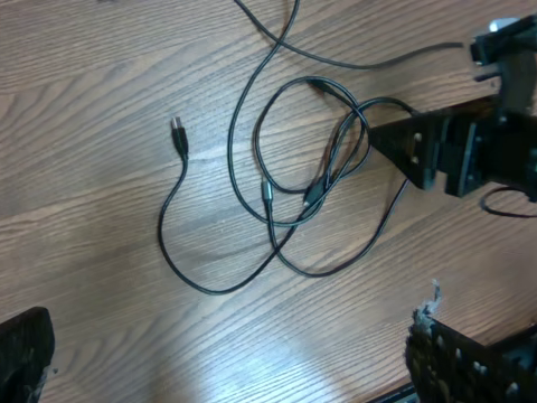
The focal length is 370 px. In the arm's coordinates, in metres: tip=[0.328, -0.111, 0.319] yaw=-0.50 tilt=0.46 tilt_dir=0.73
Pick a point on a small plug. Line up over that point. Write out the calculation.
Small plug: at (178, 129)
Spot straight below the gripper: (186, 225)
Gap right in the picture ≈ -0.011 m
Gap up in the picture ≈ 0.108 m
Picture right, in the arm's axes = (cos(yaw), sin(yaw)) = (cos(-0.50), sin(-0.50)) = (0.878, -0.479)
Picture up, in the arm's axes = (-sin(yaw), cos(yaw)) = (0.479, 0.878)
Move = gap right × picture right + gap up × picture up = -0.011 × (0.878, -0.479) + 0.108 × (0.479, 0.878) = (0.042, 0.100) m
Goal = tip + move = (0.328, -0.111) + (0.042, 0.100) = (0.370, -0.011) m
Length of the move = √(0.042² + 0.100²) = 0.108 m
Lined up to begin with (within 0.02 m)? 0.108 ≥ 0.02, so no
